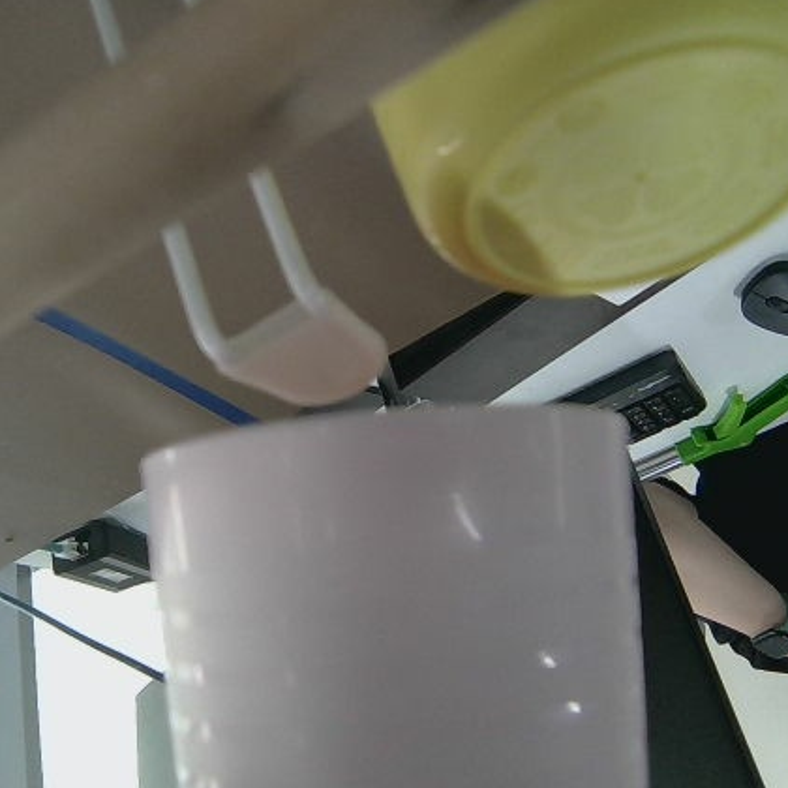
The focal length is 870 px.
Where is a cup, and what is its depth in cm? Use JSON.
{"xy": [400, 610], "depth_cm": 9.1}
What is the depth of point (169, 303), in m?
0.366
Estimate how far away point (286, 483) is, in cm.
9.4
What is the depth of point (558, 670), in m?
0.096
